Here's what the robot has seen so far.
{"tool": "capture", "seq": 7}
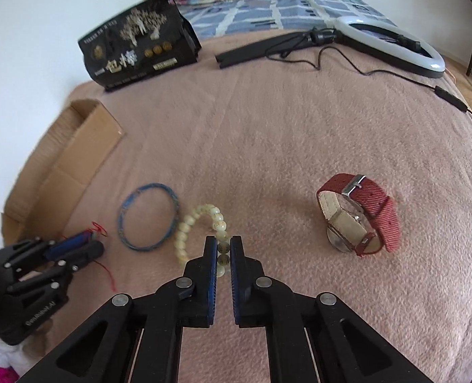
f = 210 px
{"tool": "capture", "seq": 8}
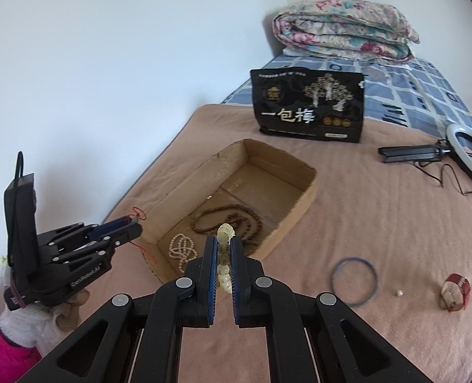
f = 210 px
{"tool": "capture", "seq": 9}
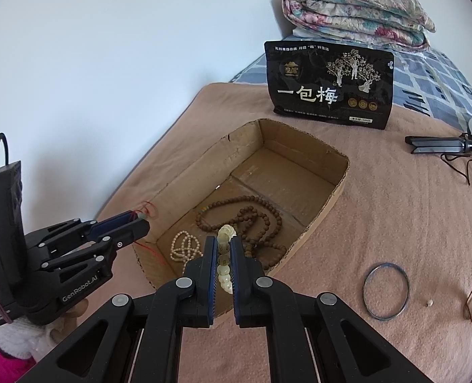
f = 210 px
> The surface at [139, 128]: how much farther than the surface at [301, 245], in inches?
7.3 in
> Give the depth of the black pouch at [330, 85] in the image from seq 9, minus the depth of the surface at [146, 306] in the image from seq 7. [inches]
9.4 in
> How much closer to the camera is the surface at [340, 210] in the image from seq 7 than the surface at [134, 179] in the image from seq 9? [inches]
10.0 in
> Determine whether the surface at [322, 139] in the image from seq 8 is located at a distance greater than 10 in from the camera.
yes
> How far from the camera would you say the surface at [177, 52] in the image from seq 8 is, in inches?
18.6 in
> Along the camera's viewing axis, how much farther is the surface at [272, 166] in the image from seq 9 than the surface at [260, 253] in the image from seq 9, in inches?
3.0 in
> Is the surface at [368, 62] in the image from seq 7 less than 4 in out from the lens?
no
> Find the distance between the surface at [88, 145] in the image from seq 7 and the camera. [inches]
8.2 in
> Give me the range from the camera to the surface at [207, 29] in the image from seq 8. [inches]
20.9 in
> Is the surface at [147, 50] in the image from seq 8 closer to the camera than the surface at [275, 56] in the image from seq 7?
no
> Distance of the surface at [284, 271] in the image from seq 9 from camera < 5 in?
no
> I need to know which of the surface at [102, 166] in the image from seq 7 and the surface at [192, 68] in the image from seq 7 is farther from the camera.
the surface at [192, 68] in the image from seq 7
